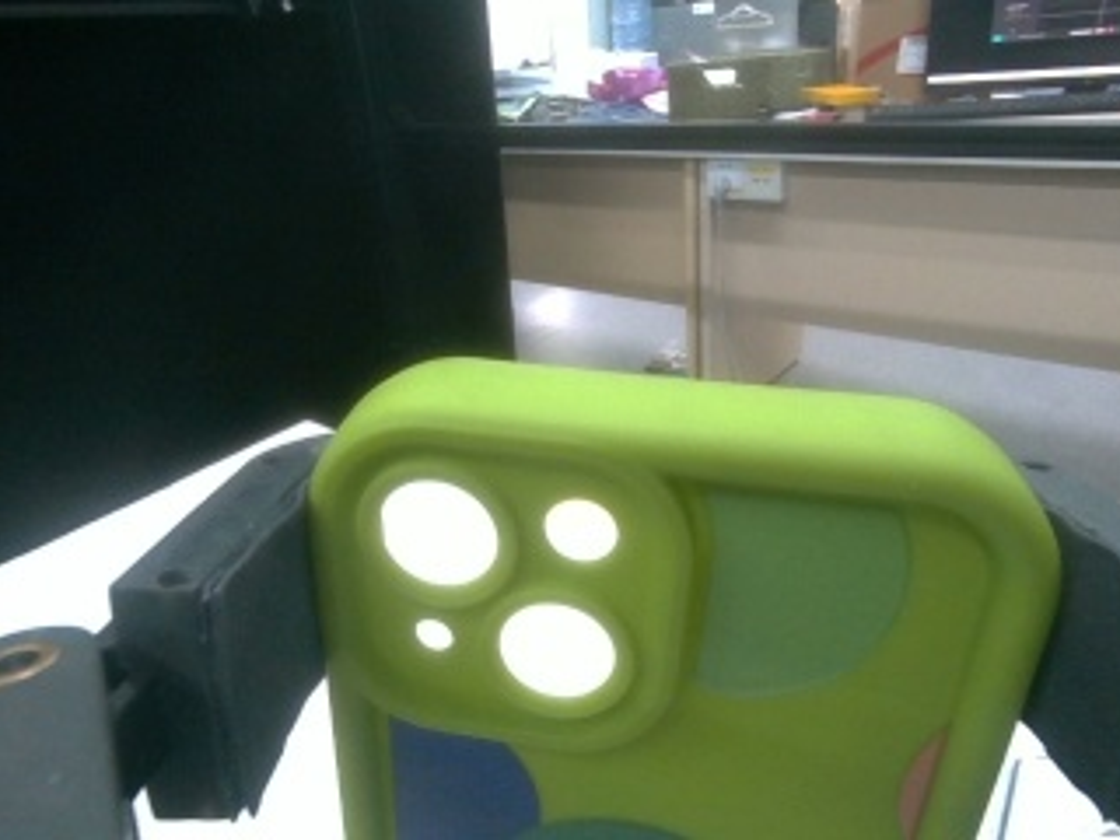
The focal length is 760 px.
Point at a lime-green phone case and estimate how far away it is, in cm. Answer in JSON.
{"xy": [687, 589], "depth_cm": 7.8}
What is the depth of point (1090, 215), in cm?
129.3
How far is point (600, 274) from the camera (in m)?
1.977
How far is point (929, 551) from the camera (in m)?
0.075
